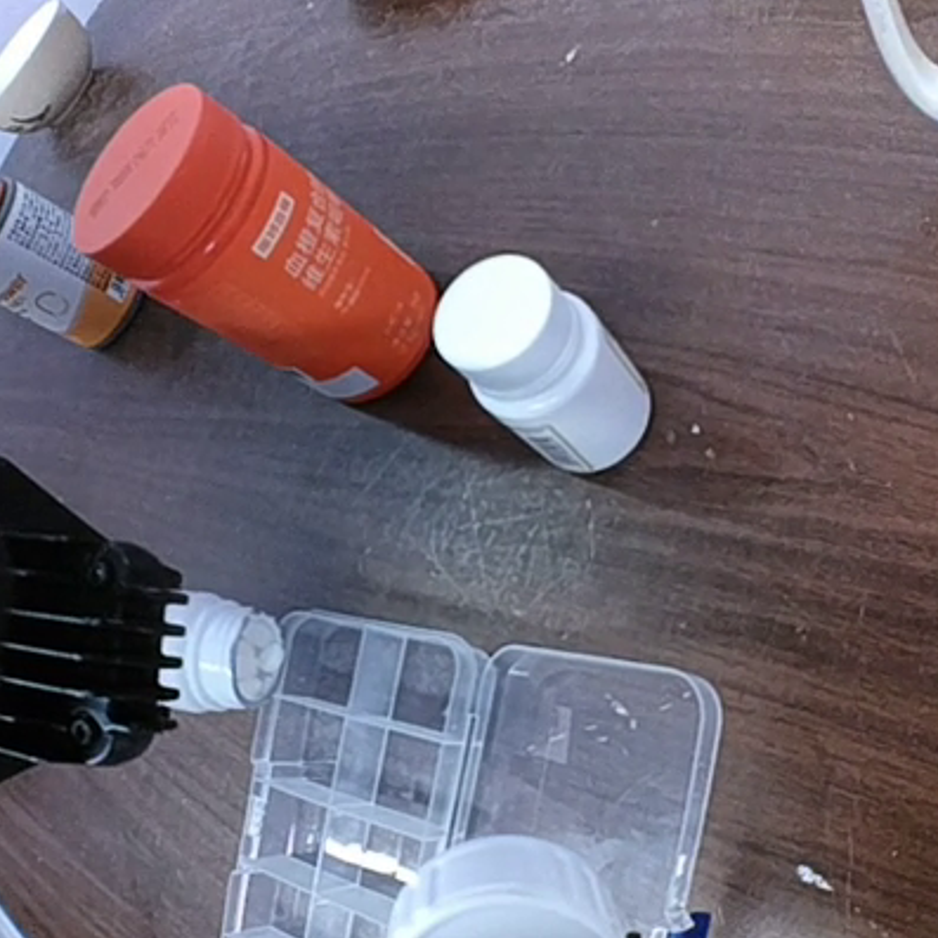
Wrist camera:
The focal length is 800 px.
(1) For grasp planning, which is the physically smaller object: the small white bottle at 537,357 or the orange bottle at 194,209?
Solution: small white bottle
(2) hey, in this photo is the orange bottle at 194,209 on the left or right side of the small white bottle at 537,357?
Solution: left
(3) Compared with the small white bottle at 537,357, is the orange bottle at 194,209 down or up in the picture?
Solution: up
